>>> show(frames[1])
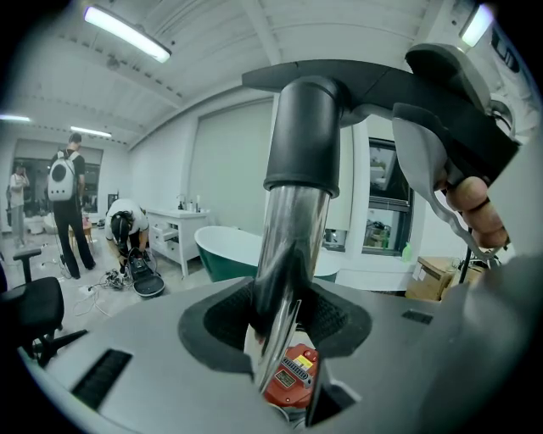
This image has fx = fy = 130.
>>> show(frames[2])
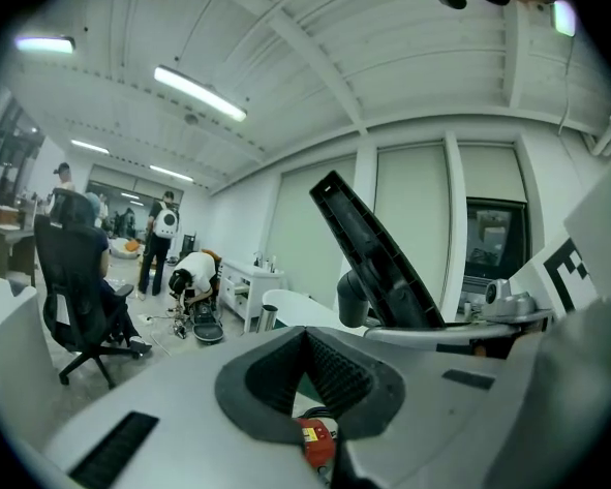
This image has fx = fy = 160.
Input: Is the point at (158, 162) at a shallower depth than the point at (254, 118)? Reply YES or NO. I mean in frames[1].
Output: NO
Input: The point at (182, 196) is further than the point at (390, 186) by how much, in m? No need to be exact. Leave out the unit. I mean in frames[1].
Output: 0.5
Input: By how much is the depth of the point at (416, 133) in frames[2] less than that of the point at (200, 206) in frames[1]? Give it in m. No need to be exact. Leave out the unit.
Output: 0.6
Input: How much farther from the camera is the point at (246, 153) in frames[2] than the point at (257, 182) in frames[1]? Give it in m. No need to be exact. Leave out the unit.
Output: 0.8
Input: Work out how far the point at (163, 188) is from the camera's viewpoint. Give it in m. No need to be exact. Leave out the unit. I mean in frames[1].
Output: 2.0
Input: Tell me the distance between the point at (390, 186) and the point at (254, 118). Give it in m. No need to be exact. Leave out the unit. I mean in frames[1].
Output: 2.1
